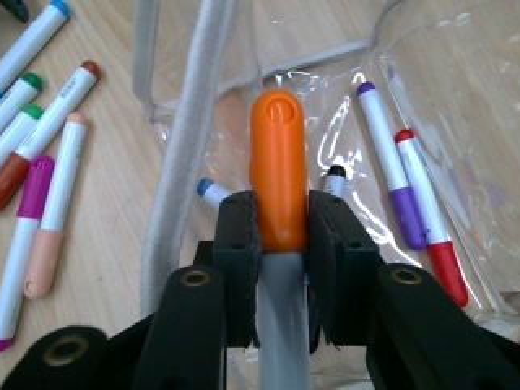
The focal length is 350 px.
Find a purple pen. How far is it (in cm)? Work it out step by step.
Location: (402, 192)
Edge pixels: (364, 84), (419, 249)
Span in the image = √((419 - 364)² + (249 - 84)²) = 174 px
Physical span ≈ 13.3 cm
Distance = focal length × physical span / span in the image = 350 × 13.3 / 174 = 26.8 cm
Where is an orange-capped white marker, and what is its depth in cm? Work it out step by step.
Location: (49, 233)
Edge pixels: (34, 297), (77, 114)
Span in the image = √((77 - 34)² + (297 - 114)²) = 188 px
Physical span ≈ 13.2 cm
Distance = focal length × physical span / span in the image = 350 × 13.2 / 188 = 24.6 cm
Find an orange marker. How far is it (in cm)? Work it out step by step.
Location: (277, 137)
Edge pixels: (249, 170), (306, 170)
Span in the image = 306 - 249 = 57 px
Physical span ≈ 2.0 cm
Distance = focal length × physical span / span in the image = 350 × 2.0 / 57 = 12.3 cm
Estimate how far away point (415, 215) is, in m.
0.26
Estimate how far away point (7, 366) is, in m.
0.24
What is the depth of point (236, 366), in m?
0.24
